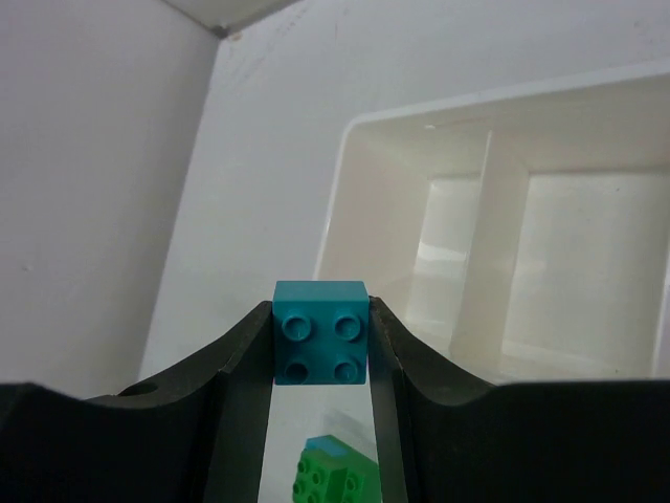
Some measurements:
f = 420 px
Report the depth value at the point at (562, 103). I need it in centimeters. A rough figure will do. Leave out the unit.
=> 19
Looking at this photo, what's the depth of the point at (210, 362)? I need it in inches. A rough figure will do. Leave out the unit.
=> 4
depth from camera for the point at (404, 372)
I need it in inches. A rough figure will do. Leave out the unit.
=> 3
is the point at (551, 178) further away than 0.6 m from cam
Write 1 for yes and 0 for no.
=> 0
